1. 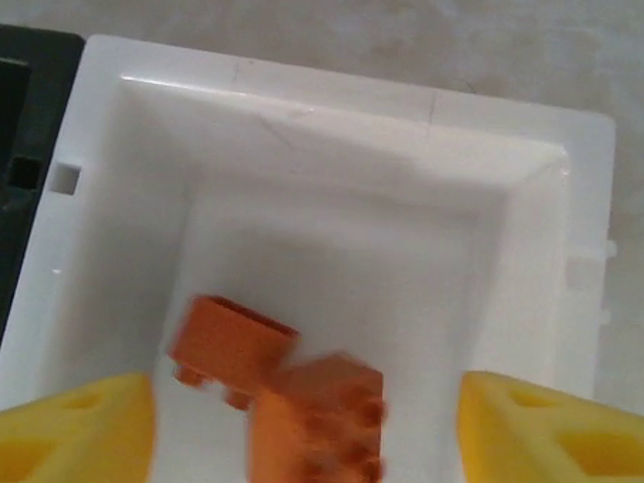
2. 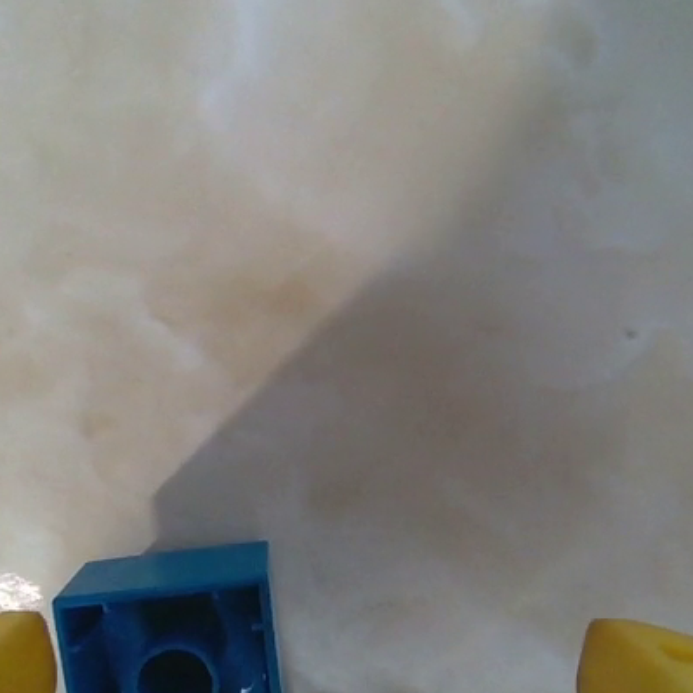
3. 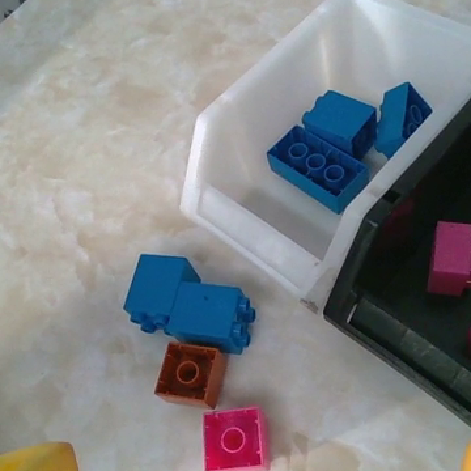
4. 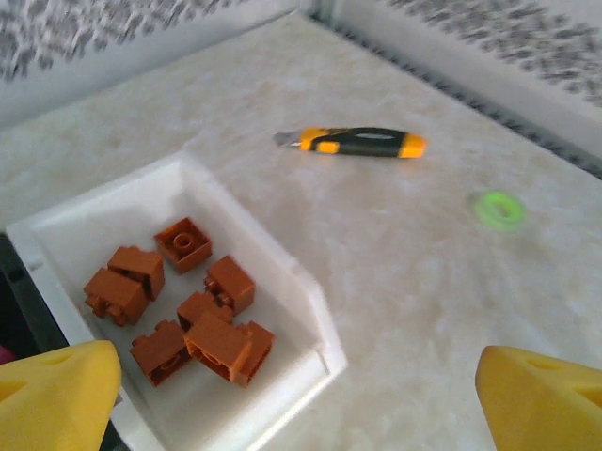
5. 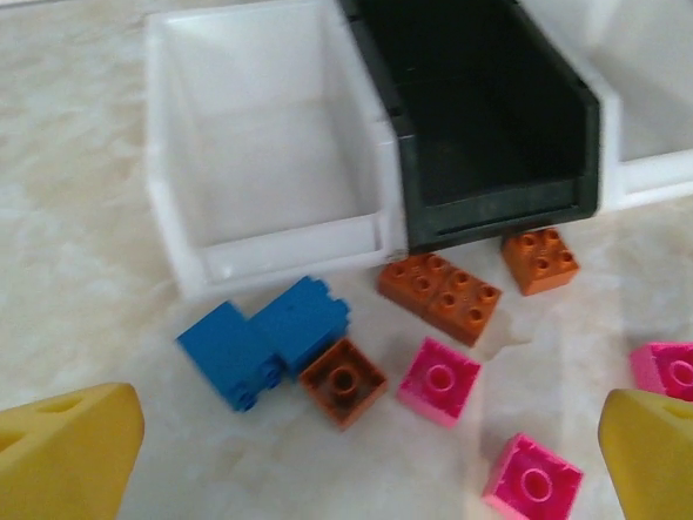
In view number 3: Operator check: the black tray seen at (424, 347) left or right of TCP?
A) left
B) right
B
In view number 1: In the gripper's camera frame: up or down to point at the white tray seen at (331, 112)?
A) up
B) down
A
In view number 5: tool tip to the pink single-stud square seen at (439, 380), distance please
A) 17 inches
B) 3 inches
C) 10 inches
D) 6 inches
D
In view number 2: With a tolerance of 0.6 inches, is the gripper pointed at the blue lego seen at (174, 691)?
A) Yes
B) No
B
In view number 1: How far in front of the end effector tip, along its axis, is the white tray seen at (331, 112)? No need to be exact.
2 inches.
